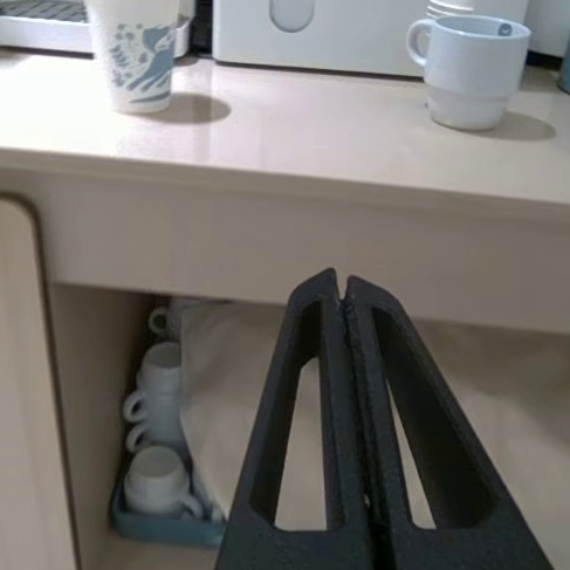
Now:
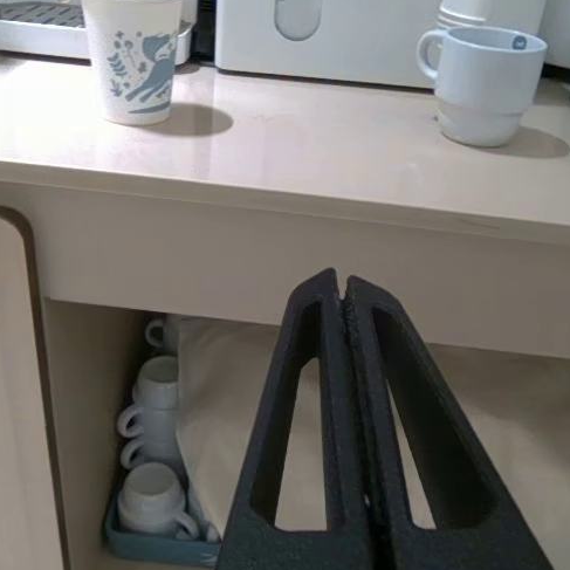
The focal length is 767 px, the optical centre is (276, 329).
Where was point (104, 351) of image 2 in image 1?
[110, 336]
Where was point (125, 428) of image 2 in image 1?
[130, 413]
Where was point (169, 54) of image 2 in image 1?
[168, 45]
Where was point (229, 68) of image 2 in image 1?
[226, 60]
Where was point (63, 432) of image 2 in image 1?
[72, 413]
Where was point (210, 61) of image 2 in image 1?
[207, 53]
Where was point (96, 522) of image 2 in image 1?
[104, 504]
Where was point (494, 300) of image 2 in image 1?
[483, 276]
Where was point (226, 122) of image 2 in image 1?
[224, 110]
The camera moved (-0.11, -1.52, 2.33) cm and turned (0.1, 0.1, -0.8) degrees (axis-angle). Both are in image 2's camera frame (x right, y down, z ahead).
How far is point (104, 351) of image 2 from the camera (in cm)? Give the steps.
Match in image 1: (110, 336)
Lens distortion: small
With the camera's turn undone = (110, 336) rotated by (-0.1, -0.1, 0.8) degrees = (109, 335)
Shift in y = 335 − 351 = -16 px
Pixels from centre = 335 − 329 = 6 px
Depth = (focal length × move down − pixels from centre × move ahead) ÷ shift = (767 × (-1.52) − 6 × 2.33) ÷ (-16) = (-1165.84 − 13.98) ÷ (-16) = -1179.82 ÷ (-16) = 73.7 cm
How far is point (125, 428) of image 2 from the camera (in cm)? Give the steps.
Match in image 1: (130, 413)
Lens distortion: small
With the camera's turn undone = (130, 413) rotated by (-0.1, -0.1, 0.8) degrees = (127, 412)
Shift in y = 412 − 428 = -16 px
Pixels from centre = 412 − 329 = 83 px
Depth = (focal length × move down − pixels from centre × move ahead) ÷ shift = (767 × (-1.52) − 83 × 2.33) ÷ (-16) = (-1165.84 − 193.39) ÷ (-16) = -1359.23 ÷ (-16) = 85.0 cm
